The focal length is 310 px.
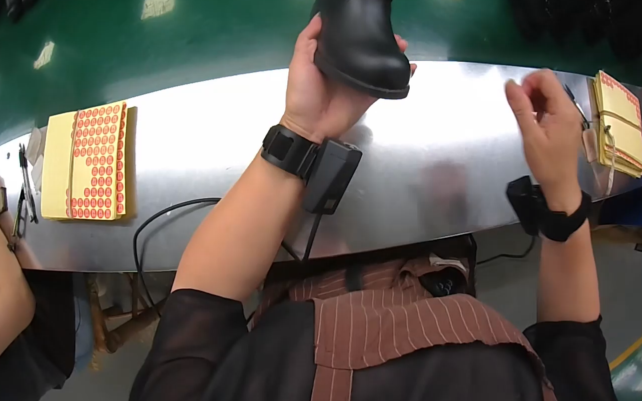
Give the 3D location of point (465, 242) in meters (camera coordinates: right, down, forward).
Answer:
(0.272, 0.083, 0.531)

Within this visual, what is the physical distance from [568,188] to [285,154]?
0.269 meters

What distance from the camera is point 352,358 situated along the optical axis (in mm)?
193

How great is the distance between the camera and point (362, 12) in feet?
0.770

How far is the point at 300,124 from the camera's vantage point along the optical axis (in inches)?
10.81

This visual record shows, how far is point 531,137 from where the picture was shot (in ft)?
0.726

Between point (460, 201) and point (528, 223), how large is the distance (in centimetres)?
15.7

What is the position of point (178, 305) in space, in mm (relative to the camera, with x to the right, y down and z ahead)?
(-143, 106, 270)

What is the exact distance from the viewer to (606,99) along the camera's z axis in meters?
0.364

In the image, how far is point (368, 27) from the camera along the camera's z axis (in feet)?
0.765

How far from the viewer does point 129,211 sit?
34.9 cm

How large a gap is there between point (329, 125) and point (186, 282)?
21.8cm

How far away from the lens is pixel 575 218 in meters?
0.225

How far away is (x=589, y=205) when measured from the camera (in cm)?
22.0

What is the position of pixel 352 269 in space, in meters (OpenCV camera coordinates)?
(0.042, 0.094, 0.411)
